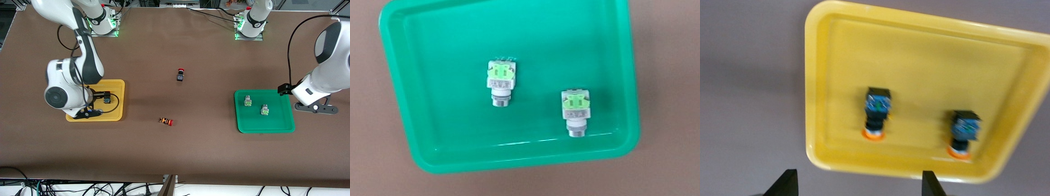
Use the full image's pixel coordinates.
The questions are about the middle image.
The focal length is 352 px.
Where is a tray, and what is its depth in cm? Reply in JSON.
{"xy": [434, 118], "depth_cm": 54.7}
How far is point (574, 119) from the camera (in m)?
0.481
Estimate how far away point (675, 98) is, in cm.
48.8
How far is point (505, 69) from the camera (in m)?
0.481
